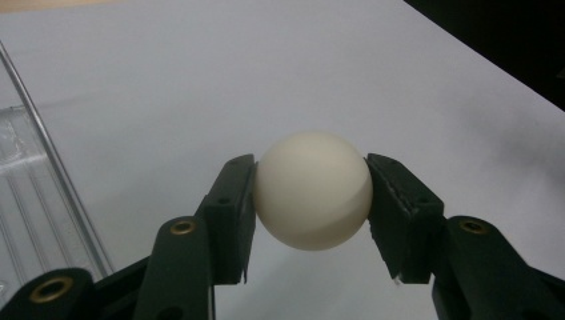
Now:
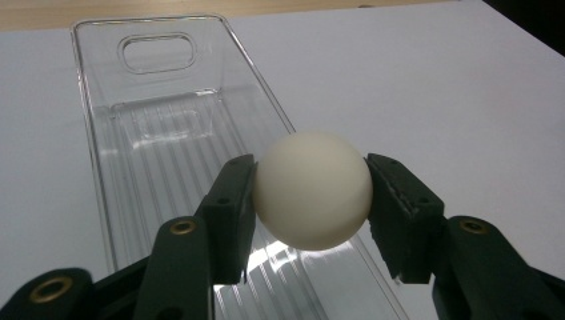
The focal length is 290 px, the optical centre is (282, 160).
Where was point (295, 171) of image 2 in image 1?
moved
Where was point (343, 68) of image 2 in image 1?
[210, 60]
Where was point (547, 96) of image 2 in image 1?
[426, 68]
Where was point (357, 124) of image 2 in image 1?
[224, 125]
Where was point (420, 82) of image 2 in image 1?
[300, 66]
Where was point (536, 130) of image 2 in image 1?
[416, 104]
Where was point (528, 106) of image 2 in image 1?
[409, 80]
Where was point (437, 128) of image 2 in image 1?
[317, 116]
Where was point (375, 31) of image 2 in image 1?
[251, 13]
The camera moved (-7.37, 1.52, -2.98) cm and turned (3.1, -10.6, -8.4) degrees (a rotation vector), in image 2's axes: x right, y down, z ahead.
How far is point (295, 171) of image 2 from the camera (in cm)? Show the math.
Match in image 1: it moved, so can't triangulate
Estimated depth ~ 7.5 cm
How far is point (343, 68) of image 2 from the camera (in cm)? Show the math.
Match in image 1: (210, 60)
Lens distortion: small
With the camera's turn undone = (210, 60) rotated by (-3.1, 10.6, 8.4) degrees = (279, 74)
Disparity in x = 279 - 343 = -64 px
Pixels from centre = 279 - 282 = -3 px
Depth = (focal length * move right - pixels from centre * move ahead) / disparity = (290 * (-7.37) - (-3) * (-2.98)) / (-64) = (-2137.3 - 8.94) / (-64) = -2146.24 / (-64) = 33.5 cm
